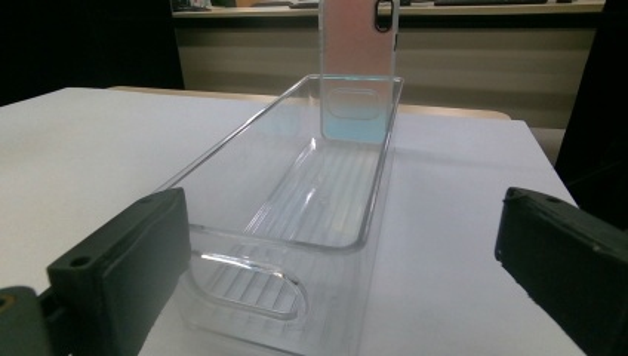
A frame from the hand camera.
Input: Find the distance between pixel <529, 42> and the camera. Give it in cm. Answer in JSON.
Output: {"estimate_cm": 129.1}
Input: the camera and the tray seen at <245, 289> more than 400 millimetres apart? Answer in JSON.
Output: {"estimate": false}
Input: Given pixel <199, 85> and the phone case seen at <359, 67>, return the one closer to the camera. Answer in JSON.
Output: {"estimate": "phone case seen at <359, 67>"}
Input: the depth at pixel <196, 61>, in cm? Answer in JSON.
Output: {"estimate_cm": 167.9}
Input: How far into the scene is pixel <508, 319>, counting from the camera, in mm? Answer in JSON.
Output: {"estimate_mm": 169}
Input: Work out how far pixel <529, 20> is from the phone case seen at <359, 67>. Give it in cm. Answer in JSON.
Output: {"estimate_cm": 92.0}
